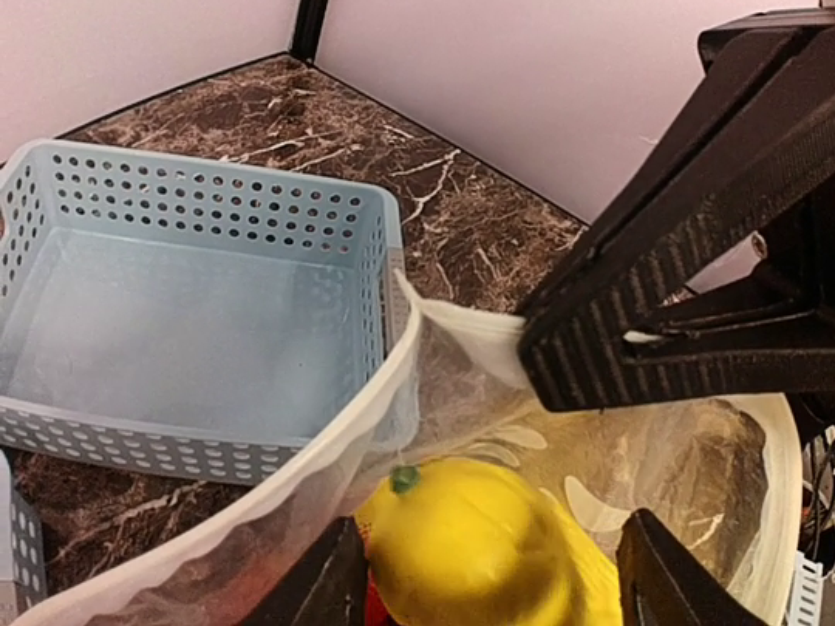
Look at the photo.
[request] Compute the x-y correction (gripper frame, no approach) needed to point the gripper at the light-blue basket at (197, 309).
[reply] It's 20.9cm to the left and 8.6cm down in the gripper's frame.
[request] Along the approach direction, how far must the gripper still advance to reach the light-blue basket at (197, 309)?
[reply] Close to 23.7cm.
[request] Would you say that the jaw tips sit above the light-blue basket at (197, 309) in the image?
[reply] No.
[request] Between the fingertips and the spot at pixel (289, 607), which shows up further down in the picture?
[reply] In the picture, the spot at pixel (289, 607) appears further down.
